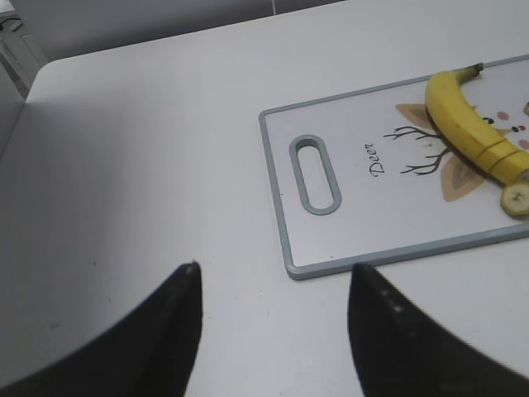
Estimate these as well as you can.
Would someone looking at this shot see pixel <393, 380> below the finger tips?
yes

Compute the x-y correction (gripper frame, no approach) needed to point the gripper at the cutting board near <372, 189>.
100 mm right, then 73 mm down

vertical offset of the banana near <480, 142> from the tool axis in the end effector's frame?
25 mm down

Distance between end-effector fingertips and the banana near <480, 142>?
325 mm

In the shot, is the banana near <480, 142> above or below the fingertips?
above

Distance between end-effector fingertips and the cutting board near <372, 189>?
292 mm

